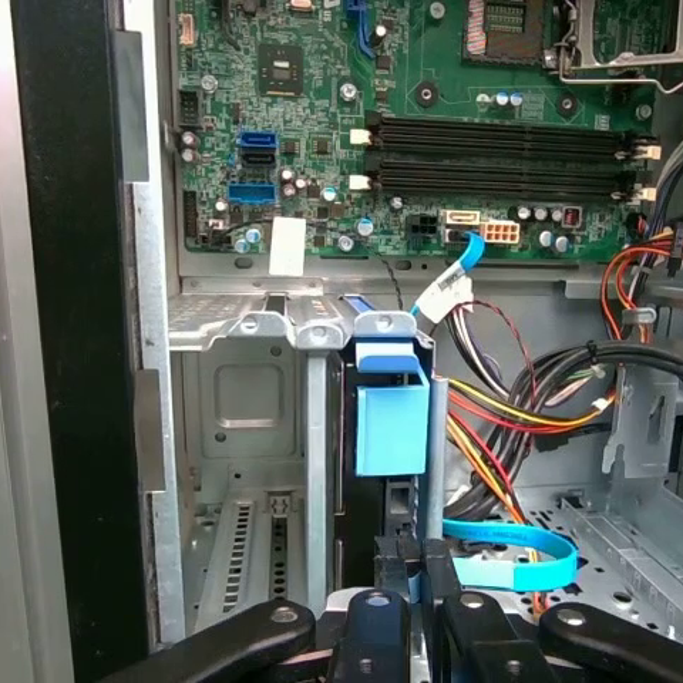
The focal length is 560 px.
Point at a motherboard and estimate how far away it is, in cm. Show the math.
Position in the image: (404, 127)
Edge pixels: (177, 130), (649, 130)
Size in pixels = 649 - 177 = 472 px
Actual size ≈ 24.4 cm
Distance from the camera = focal length × actual size / size in pixels = 560 × 24.4 / 472 = 28.9 cm
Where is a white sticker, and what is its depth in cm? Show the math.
Position in the image: (286, 241)
Edge pixels: (285, 275), (289, 218)
Size in pixels = √((289 - 285)² + (275 - 218)²) = 57 px
Actual size ≈ 2.7 cm
Distance from the camera = focal length × actual size / size in pixels = 560 × 2.7 / 57 = 26.5 cm
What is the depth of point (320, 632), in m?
0.105
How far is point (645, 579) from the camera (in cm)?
26.0
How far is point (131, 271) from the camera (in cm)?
13.1
